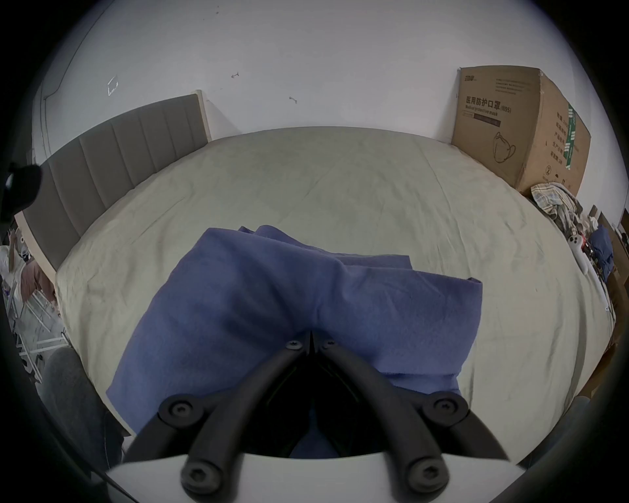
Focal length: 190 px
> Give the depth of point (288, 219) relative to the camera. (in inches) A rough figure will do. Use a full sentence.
The estimated depth of point (288, 219) from the camera is 9 in.
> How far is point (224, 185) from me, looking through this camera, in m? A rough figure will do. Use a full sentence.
The distance from the camera to point (224, 185) is 0.32 m.
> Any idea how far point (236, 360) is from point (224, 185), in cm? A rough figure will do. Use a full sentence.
The segment joining point (236, 360) and point (224, 185) has a length of 33 cm.
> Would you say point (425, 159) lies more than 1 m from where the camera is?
Nope
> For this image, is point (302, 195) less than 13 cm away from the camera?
Nope
